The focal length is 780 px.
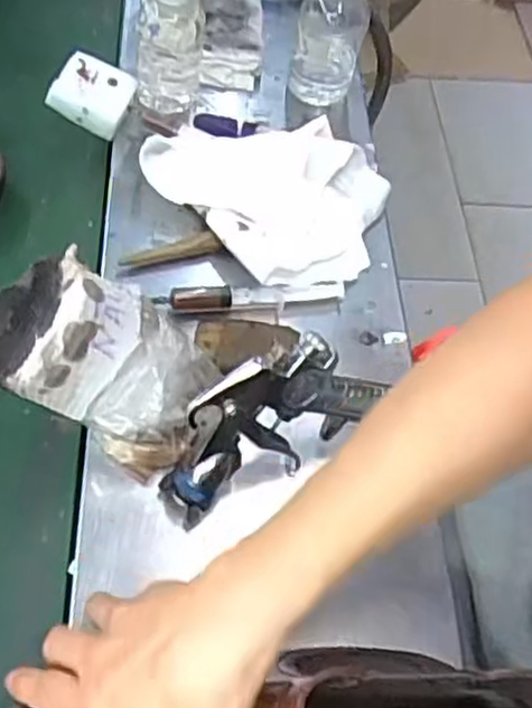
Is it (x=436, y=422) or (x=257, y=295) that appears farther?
(x=257, y=295)

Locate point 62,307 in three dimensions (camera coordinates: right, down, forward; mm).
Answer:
(-109, -25, 409)

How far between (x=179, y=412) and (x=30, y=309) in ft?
0.36

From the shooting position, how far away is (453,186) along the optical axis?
1742mm

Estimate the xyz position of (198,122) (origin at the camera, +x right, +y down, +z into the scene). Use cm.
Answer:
(-5.8, -20.1, 65.6)

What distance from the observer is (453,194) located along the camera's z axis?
5.687 ft

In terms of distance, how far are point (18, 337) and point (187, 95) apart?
342 mm

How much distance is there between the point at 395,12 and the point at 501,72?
347 mm

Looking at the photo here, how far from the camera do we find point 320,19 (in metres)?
0.65

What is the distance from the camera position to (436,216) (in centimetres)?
168.9

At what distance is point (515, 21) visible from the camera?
2262 mm

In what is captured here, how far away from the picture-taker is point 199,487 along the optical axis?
479 mm

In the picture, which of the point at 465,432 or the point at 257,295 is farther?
the point at 257,295

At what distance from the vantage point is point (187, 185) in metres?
0.59

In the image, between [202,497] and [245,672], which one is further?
[202,497]

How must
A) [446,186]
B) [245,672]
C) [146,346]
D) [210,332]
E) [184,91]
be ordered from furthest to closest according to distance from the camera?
[446,186] > [184,91] > [210,332] > [146,346] > [245,672]

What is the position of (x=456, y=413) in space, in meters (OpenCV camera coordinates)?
(0.078, 0.024, 0.332)

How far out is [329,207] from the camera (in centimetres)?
62.3

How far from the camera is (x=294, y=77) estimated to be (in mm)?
685

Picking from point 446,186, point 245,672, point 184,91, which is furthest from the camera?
point 446,186

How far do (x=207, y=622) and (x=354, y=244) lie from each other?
0.36m

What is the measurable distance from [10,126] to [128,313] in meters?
0.33

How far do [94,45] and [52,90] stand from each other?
193 millimetres
